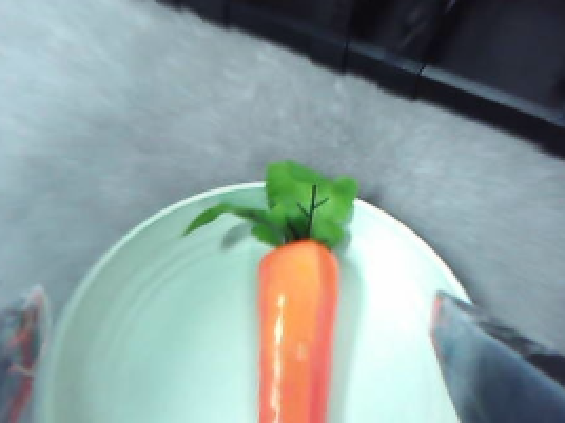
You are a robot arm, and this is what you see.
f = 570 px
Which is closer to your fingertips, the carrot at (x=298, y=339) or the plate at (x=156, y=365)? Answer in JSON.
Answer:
{"result": "carrot"}
